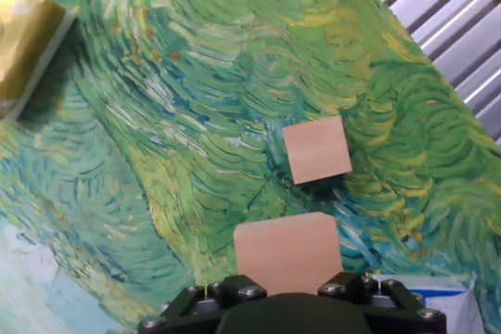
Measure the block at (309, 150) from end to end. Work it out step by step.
Physical size ≈ 6.0 cm
Opposite edges: (287, 156), (346, 143)
Size in pixels = sqrt((346 - 287)^2 + (156 - 143)^2) = 60 px
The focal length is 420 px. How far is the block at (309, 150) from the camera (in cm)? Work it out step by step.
Depth = focal length * physical size / size in pixels = 420 * 6.0 / 60 = 42.0 cm
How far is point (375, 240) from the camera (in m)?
0.481
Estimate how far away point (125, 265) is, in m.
0.469
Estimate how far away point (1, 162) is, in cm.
45.8
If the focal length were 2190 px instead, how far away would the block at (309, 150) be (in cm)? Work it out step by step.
Depth = focal length * physical size / size in pixels = 2190 * 6.0 / 60 = 219.0 cm
